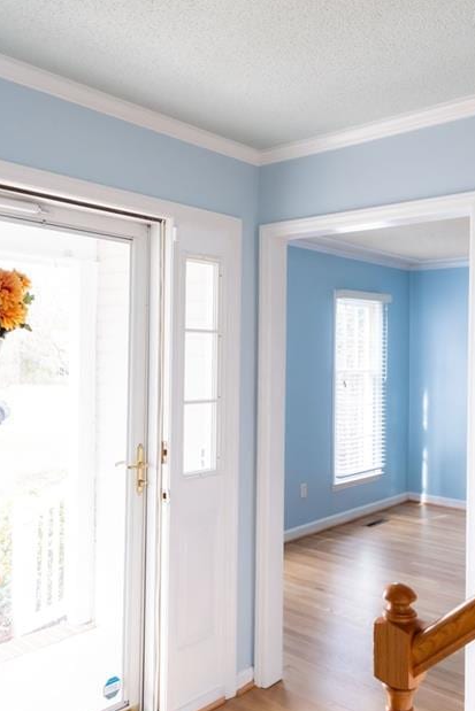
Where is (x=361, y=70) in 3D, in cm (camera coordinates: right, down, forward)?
(44, -101, 219)

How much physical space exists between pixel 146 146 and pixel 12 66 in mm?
650

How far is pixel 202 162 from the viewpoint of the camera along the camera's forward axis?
289 cm

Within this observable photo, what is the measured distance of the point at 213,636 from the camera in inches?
117

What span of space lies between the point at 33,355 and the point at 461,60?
2.33 m

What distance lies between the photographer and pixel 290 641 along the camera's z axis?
365 cm

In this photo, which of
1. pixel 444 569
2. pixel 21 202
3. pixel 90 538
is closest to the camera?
pixel 21 202

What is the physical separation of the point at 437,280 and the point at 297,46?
5474 mm

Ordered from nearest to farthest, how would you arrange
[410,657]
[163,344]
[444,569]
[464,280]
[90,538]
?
[410,657]
[163,344]
[90,538]
[444,569]
[464,280]

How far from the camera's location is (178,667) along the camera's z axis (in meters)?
2.82

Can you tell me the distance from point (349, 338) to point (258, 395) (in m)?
3.49

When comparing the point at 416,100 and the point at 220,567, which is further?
the point at 220,567

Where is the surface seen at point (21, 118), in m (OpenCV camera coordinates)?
(-0.77, -0.84, 2.20)

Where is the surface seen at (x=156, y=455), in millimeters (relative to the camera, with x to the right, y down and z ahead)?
(-362, 449, 2818)

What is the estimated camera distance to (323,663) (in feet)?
11.1

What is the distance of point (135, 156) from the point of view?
8.53 feet

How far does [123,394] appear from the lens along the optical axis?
2.94 m

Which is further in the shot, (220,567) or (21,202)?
(220,567)

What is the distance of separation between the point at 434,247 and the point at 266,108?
13.4ft

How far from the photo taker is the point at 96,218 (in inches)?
103

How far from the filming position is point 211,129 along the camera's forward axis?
2.81 m

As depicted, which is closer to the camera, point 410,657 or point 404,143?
point 410,657

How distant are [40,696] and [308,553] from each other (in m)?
2.85
